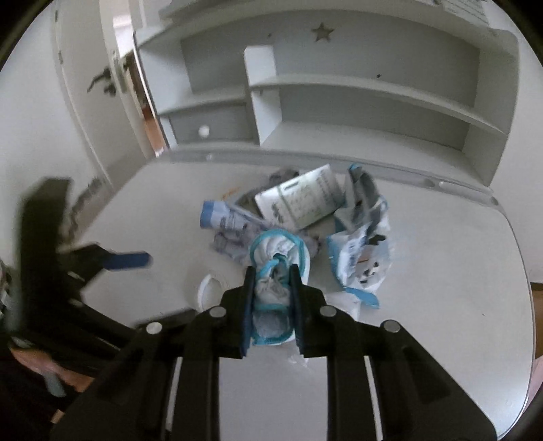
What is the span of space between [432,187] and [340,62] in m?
0.307

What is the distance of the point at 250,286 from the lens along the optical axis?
98mm

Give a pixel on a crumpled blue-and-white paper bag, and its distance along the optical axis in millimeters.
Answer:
(354, 255), 153 millimeters

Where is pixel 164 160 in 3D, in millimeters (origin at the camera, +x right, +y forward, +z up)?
(-253, 426, 146)

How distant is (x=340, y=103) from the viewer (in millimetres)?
393

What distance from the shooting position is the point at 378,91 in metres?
0.240

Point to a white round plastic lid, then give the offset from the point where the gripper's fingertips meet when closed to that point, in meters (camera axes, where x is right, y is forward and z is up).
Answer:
[207,288], offset (-0.068, 0.070, -0.031)

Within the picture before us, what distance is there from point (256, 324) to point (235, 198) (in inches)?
7.73

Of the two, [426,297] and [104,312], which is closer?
[426,297]

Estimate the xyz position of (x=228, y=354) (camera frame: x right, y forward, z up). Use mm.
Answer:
(-16, 65, -49)

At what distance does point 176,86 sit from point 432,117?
2.069 ft

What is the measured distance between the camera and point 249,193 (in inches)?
10.58

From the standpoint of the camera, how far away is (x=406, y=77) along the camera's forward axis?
11.26 inches

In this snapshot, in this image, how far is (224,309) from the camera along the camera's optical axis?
80 millimetres

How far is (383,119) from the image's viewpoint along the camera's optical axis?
0.381 metres

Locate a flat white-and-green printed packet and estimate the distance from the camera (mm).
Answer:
(302, 200), 232 mm

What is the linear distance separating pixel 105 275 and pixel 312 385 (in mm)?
292

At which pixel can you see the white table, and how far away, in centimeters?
[441,305], 14.4 centimeters

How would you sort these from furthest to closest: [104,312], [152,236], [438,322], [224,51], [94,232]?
[224,51] > [94,232] > [152,236] > [104,312] > [438,322]

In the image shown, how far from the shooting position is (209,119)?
39.2cm

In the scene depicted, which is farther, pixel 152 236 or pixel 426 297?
pixel 152 236
